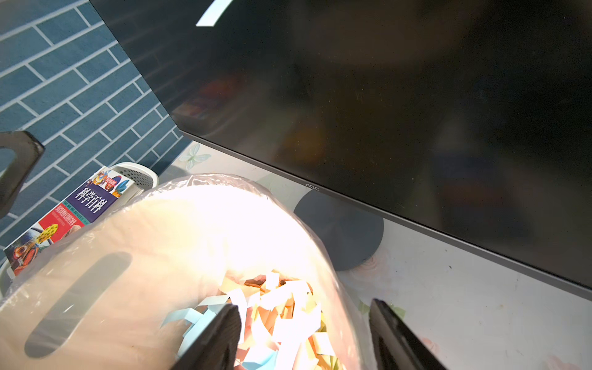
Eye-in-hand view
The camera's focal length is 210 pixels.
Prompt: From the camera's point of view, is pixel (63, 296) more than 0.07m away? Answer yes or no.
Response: Yes

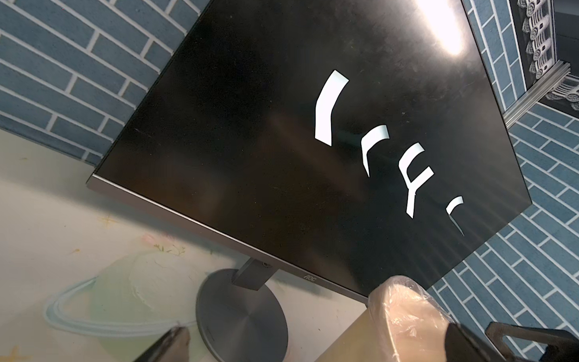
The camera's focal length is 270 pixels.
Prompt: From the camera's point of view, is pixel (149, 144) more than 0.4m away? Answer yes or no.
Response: No

